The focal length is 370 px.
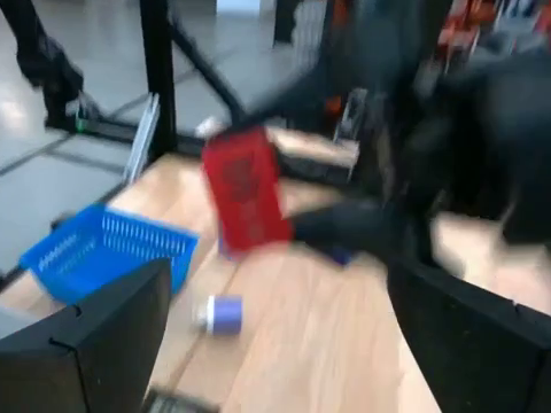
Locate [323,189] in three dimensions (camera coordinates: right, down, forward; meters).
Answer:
(0.076, -0.027, 0.617)

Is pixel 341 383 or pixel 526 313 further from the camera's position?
pixel 341 383

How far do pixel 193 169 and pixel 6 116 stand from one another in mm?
2990

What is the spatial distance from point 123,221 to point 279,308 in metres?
0.209

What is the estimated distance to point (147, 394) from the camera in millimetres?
304

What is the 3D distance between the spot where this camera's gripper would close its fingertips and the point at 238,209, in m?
0.042

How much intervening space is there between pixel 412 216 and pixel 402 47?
68 mm

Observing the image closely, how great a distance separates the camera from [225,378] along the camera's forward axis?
0.337 meters

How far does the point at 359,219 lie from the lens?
0.164 m

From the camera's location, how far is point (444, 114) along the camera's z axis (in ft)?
0.464

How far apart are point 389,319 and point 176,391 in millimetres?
234

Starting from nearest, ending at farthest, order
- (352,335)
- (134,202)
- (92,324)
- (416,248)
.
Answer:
(92,324) → (416,248) → (352,335) → (134,202)

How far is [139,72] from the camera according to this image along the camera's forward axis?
11.775 ft

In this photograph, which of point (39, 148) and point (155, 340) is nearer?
point (155, 340)

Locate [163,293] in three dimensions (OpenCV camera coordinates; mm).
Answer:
(-29, 23, 94)

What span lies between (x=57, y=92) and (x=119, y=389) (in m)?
0.752

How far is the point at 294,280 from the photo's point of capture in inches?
17.59

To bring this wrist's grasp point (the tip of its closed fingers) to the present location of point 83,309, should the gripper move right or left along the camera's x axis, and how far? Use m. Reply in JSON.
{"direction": "left", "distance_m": 0.038}

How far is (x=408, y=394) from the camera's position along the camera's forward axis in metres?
0.345

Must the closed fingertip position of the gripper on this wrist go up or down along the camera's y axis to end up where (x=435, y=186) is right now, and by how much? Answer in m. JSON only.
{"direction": "up", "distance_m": 0.027}

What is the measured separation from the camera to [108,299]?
73 millimetres

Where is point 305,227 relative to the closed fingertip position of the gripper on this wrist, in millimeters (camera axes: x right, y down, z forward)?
(12, -10, 47)

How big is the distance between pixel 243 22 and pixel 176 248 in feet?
18.282

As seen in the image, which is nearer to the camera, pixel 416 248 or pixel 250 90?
pixel 416 248

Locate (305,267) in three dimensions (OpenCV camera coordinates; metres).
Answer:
(0.037, 0.077, 0.467)

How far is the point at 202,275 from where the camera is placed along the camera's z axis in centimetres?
43.9

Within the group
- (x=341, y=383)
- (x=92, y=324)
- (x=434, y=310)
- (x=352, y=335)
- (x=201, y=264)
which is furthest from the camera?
(x=201, y=264)
